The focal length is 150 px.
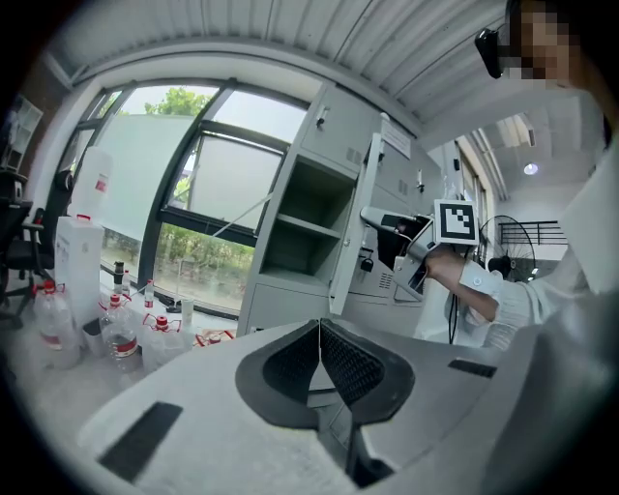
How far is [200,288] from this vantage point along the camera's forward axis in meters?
1.022

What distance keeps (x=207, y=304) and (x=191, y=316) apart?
0.274 m

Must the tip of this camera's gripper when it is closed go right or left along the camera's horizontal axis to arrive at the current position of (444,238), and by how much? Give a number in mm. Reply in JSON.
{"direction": "right", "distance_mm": 169}

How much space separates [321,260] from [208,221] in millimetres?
893

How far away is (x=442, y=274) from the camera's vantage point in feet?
0.599

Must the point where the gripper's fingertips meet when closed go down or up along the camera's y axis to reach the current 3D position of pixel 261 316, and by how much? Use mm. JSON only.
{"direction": "down", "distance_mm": 161}

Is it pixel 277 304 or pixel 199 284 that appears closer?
pixel 277 304

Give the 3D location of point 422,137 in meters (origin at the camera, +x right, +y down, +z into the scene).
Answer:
(1.277, -1.325, 1.261)

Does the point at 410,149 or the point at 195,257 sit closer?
the point at 410,149

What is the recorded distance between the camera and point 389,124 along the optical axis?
0.595m

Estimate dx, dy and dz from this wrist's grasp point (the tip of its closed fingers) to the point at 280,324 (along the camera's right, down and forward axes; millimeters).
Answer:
(-121, 194, 332)

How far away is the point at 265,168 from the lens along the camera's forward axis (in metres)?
1.147

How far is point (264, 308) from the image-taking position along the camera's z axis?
16.81 inches

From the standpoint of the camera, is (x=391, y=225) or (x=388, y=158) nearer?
(x=391, y=225)

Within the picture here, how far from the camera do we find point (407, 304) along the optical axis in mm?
636

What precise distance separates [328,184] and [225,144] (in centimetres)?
113.4

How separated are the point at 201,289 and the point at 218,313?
250 mm

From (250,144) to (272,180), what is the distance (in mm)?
413

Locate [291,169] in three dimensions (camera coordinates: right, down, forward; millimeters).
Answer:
(-78, -266, 454)

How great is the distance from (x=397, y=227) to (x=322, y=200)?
2.170 feet

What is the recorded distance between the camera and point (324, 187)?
65.1 cm

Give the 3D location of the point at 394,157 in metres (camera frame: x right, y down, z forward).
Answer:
(0.387, -0.449, 0.598)

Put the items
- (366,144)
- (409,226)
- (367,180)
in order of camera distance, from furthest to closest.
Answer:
(366,144) > (367,180) > (409,226)

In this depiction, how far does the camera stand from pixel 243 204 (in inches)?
43.08

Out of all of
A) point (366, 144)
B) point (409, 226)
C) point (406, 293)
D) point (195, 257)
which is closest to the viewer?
point (409, 226)

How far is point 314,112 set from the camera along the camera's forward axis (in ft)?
1.537

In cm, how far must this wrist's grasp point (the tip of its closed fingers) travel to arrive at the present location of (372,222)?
19.9
